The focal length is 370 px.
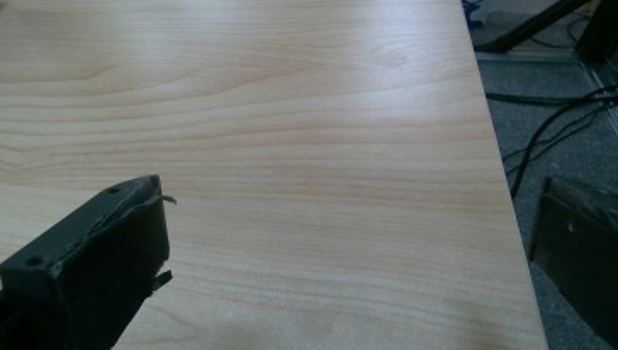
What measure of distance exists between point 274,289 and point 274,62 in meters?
0.127

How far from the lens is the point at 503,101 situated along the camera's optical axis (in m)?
1.040

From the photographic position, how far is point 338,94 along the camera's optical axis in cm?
17.8

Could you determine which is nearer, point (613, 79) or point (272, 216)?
point (272, 216)

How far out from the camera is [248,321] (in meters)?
0.113

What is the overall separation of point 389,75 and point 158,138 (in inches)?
4.54

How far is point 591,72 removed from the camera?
1084 millimetres

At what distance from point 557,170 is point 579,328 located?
378 mm

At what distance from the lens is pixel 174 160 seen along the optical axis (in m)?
0.159

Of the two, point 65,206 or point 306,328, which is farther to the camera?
point 65,206

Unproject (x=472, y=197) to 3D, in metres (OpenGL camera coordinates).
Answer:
(0.061, -0.008, -0.135)

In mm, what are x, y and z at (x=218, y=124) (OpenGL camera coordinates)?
(-42, 23, -171)

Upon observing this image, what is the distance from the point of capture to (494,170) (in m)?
0.142

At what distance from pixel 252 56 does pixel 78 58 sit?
105 millimetres

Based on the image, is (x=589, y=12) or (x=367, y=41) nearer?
(x=367, y=41)

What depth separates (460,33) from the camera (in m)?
0.204

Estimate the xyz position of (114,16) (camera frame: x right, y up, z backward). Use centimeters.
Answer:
(-13.2, 10.8, -24.9)

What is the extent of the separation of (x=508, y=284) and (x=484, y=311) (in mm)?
13

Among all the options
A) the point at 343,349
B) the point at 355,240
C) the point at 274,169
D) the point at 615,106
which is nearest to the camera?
the point at 343,349

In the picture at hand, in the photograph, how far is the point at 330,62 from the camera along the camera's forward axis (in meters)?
0.196

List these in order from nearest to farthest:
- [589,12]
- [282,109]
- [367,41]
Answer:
1. [282,109]
2. [367,41]
3. [589,12]

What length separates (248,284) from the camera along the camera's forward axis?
12.1cm

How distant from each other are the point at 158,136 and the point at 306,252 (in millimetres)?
91
